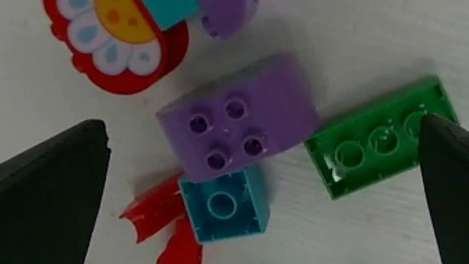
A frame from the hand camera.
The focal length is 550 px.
1. Is the green brick @ (381,137) left or right of the gripper, and by how much?
Right: 1.9 inches
2. Compute the distance between the fingertips and the purple brick @ (237,116).
2.6 inches
3. How far is the green brick @ (381,137) in front of your fingers, counting only the direction they point?
1.8 inches
4. Which way should I jog the tool to line it up with the teal brick @ (224,204), left or right?
Left
5. In the approach direction, what's the distance between the fingertips and the teal brick @ (224,204)?
1.0 inches
